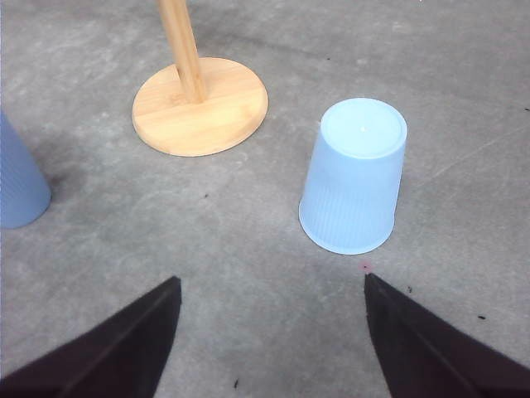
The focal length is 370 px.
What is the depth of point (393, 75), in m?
0.440
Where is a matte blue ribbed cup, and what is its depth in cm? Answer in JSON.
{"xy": [354, 174], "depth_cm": 24.7}
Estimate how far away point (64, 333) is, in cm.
28.8
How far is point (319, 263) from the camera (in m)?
0.310
